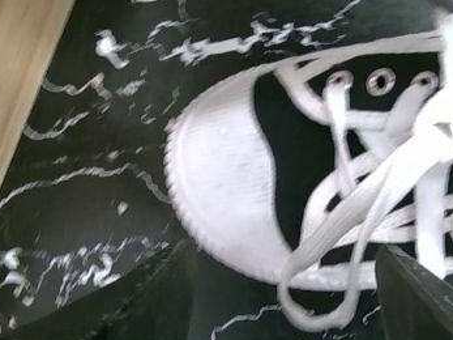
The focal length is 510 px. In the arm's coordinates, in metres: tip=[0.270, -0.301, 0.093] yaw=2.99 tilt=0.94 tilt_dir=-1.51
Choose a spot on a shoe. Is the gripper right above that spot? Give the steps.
Shoe: pixel (308, 160)
Going straight down, the gripper lands at: (316, 250)
Offset right in the image ≈ -0.003 m
Offset up in the image ≈ 0.033 m
Image right, in the arm's axes = (cos(yaw), sin(yaw)) = (cos(2.99), sin(2.99)) = (-0.989, 0.151)
Image up, in the arm's axes = (-sin(yaw), cos(yaw)) = (-0.151, -0.989)
Move = offset right × image right + offset up × image up = -0.003 × (-0.989, 0.151) + 0.033 × (-0.151, -0.989) = (-0.002, -0.033) m
Target = tip + move = (0.270, -0.301) + (-0.002, -0.033) = (0.268, -0.334) m
Length of the move = √((-0.002)² + (-0.033)²) = 0.033 m
Lined up (within 0.02 m)? 0.033 ≥ 0.02, so no
